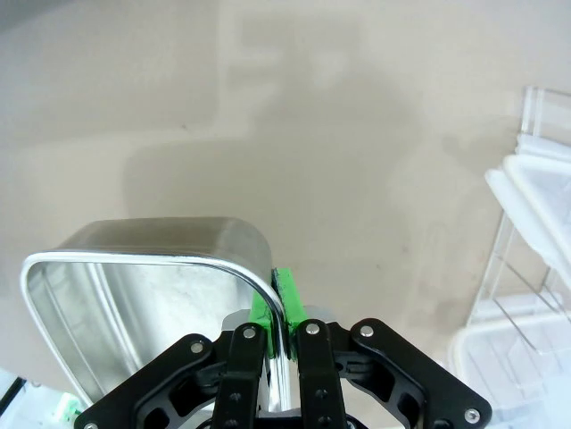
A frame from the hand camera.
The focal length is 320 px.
**Question:** Give the depth of the point at (22, 147) relative to the camera.
**Answer:** about 22.3 cm

**Question:** Need depth of the point at (17, 153) from the camera.
**Answer:** about 22.5 cm

**Question:** Depth estimate for the point at (437, 43), please.
**Answer:** about 18.5 cm

**Question:** Please report the distance between the lens and the point at (33, 196).
**Answer:** about 24.2 cm

